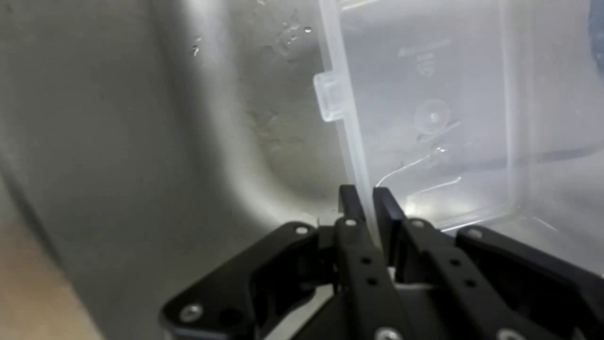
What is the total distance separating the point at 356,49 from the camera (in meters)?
0.198

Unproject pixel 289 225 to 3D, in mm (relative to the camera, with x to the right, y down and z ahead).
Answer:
(-5, 19, 122)

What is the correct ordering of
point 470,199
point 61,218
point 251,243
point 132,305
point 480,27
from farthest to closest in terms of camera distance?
1. point 251,243
2. point 470,199
3. point 480,27
4. point 132,305
5. point 61,218

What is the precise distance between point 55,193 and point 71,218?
0.42 inches

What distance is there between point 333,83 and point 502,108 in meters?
0.134

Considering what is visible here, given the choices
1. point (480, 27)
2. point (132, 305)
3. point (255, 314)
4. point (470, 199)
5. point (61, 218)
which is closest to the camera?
point (255, 314)

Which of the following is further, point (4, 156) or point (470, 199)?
point (470, 199)

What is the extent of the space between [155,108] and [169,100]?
0.021 meters

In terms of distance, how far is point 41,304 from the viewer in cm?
11.3

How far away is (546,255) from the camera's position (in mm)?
110

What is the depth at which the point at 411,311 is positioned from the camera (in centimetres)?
8.7

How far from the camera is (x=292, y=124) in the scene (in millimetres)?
260

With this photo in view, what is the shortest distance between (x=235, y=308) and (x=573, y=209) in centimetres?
24.2

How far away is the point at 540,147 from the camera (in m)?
0.228

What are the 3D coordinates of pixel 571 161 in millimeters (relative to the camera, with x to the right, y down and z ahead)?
(175, -7, 226)

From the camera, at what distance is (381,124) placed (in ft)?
0.702

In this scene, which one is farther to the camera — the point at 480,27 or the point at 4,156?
the point at 480,27

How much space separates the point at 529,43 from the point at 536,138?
61 millimetres

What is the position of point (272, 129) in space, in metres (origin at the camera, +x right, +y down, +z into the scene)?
(-0.023, -0.032, 0.259)

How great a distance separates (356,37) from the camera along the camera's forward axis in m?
0.196

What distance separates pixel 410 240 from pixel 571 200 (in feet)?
0.589

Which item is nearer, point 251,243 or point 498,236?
point 498,236

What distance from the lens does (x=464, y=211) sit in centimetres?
23.4
